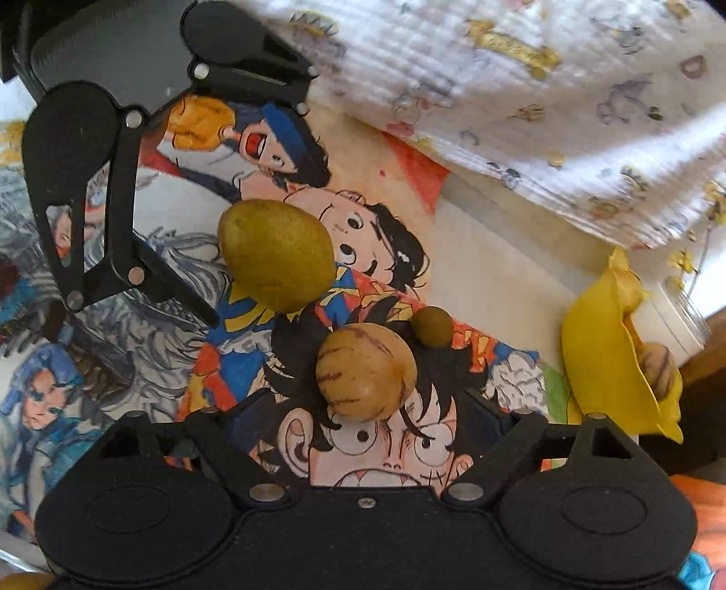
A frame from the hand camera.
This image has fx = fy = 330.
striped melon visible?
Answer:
yep
